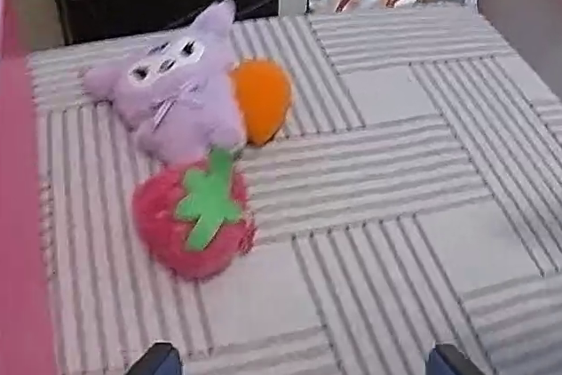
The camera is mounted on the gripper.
Moving rightward in the image from the purple plush at (172, 94), is the gripper heading away from or toward the orange egg-shaped soft toy? -> toward
Scanning upward from the bottom edge of the image, which of the red strawberry plush at (193, 211) or the orange egg-shaped soft toy do you hit first? -> the red strawberry plush
Which half of the photo, right or left, would you crop off to keep the purple plush at (172, 94)? -> right
If the frame stays fixed, which way must the picture move to put the red strawberry plush at (193, 211) in the centre, left or right? -> right
